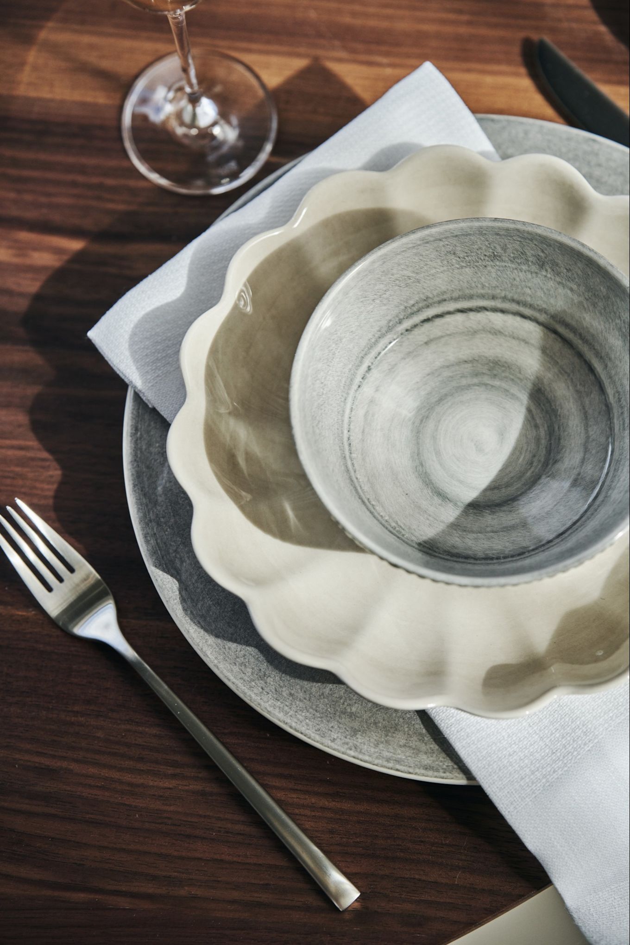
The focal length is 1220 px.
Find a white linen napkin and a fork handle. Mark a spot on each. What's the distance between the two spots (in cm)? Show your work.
White linen napkin: at (210, 255), depth ≈ 46.9 cm
Fork handle: at (253, 792), depth ≈ 46.7 cm
Offset in the image plane ≈ 20.6 cm
Depth offset = 46.9 - 46.7 = 0.2 cm
Straight-line distance = sqrt(offset in the image plane^2 + depth offset^2) = sqrt(20.6^2 + 0.2^2) = 20.6 cm
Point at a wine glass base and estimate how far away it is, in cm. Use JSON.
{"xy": [198, 129], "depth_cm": 54.1}
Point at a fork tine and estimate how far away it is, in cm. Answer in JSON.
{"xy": [54, 538], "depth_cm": 49.2}
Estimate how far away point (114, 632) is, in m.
0.482
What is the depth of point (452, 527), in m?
0.429
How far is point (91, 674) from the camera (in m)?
0.488
